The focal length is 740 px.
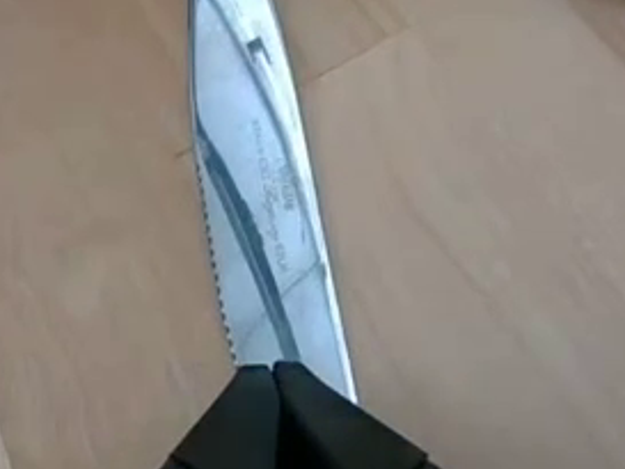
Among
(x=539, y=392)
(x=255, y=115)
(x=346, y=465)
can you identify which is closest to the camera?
(x=346, y=465)

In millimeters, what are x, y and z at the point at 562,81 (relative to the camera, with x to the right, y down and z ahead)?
(39, -24, 125)

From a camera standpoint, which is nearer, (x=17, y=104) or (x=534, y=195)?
(x=534, y=195)

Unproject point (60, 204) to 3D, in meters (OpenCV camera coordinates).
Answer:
(-0.046, -0.006, 0.131)

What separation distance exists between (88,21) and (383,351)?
8.9cm

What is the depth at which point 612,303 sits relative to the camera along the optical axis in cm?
11.1

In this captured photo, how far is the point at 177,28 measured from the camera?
0.142 m

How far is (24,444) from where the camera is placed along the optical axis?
0.115 m

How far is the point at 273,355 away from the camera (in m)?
0.114

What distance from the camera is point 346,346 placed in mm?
113

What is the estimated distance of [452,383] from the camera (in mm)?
110

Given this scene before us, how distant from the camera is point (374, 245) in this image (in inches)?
4.69

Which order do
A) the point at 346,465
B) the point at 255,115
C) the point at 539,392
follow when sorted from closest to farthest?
the point at 346,465
the point at 539,392
the point at 255,115

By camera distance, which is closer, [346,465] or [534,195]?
[346,465]

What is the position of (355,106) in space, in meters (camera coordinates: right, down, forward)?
(0.007, -0.022, 0.129)

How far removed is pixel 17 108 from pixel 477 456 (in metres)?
0.105

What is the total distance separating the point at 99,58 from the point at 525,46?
78 mm

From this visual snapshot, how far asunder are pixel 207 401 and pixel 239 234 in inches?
1.10

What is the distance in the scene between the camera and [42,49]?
0.145 m

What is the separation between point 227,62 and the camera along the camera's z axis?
13.3cm

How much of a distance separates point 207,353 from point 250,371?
0.018 m

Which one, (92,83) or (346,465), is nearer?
(346,465)
